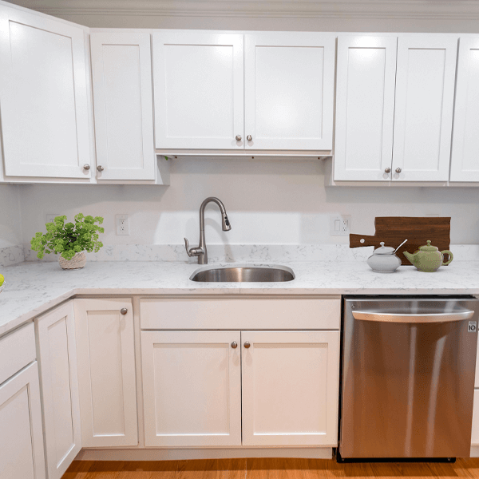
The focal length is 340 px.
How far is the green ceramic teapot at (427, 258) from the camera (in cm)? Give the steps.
Edge pixels: (403, 252), (452, 257)
Physical size: about 26.4 cm
Apparent size = sqrt((452 - 403)^2 + (257 - 252)^2) = 49 px
Distance = focal length * physical size / apparent size = 340 * 26.4 / 49 = 183.2 cm
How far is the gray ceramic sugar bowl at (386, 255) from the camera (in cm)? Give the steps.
Edge pixels: (393, 248), (374, 271)
Physical size: about 15.8 cm
Apparent size = sqrt((393 - 374)^2 + (271 - 248)^2) = 30 px
Distance = focal length * physical size / apparent size = 340 * 15.8 / 30 = 179.1 cm
